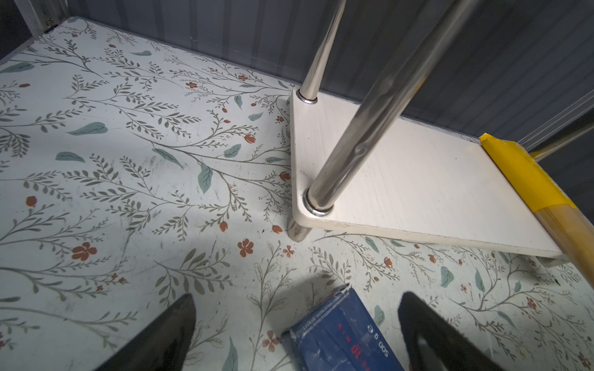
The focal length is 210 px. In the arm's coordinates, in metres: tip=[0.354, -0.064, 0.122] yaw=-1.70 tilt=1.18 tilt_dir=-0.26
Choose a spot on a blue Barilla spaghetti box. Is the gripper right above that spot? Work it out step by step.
Blue Barilla spaghetti box: at (339, 342)
Where the gripper would land: (256, 337)
Offset right in the image: about 0.058 m
Offset up in the image: about -0.006 m
Image right, in the arm's axes = (cos(yaw), sin(yaw)) = (cos(-1.70), sin(-1.70)) = (-0.129, -0.992)
Image up, in the arm's axes = (-sin(yaw), cos(yaw)) = (0.992, -0.129)
Move = offset right * image right + offset up * image up = 0.058 * (-0.129, -0.992) + (-0.006) * (0.992, -0.129) = (-0.013, -0.057) m
Target = tip + move = (0.354, -0.064) + (-0.013, -0.057) = (0.341, -0.121) m
Length of the move = sqrt((-0.013)^2 + (-0.057)^2) = 0.058 m
Lined up (within 0.02 m)? 0.058 >= 0.02, so no
